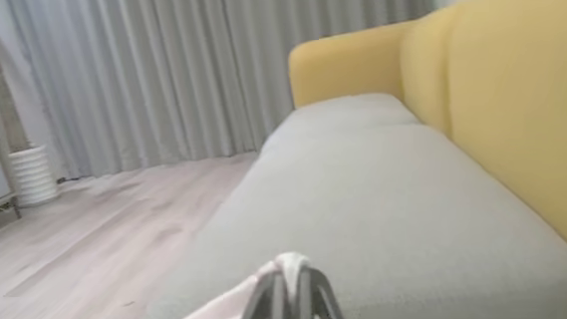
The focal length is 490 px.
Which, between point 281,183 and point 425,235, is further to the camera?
point 281,183

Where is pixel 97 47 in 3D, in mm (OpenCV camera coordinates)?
(-1369, -806, 3810)

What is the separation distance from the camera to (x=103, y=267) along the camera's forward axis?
5.964 feet

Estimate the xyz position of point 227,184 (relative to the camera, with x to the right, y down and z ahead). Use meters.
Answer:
(-0.314, 0.148, 2.790)

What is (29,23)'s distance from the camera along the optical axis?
382.3 centimetres

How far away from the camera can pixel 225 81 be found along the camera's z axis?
378.2cm

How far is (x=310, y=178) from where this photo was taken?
3.236 feet

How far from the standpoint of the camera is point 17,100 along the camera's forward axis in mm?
3595

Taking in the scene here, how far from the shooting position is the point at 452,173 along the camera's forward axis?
2.885 feet

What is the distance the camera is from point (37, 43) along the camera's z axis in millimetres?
3849

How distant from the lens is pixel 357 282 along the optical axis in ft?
1.81

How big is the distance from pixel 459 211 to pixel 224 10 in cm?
327.4

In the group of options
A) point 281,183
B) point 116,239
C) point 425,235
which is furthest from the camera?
point 116,239

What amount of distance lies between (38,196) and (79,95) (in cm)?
97.2

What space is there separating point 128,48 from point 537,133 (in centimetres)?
347.3

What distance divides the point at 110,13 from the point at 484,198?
11.689 feet

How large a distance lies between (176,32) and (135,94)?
0.56m

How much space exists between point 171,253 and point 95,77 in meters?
2.46

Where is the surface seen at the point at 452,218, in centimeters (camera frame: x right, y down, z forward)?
(22.9, 8.0, 65.8)

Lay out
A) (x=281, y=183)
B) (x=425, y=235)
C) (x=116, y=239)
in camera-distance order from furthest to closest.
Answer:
(x=116, y=239)
(x=281, y=183)
(x=425, y=235)

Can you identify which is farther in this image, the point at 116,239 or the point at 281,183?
the point at 116,239

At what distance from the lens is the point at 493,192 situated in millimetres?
764

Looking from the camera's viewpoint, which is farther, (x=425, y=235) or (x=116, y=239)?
(x=116, y=239)
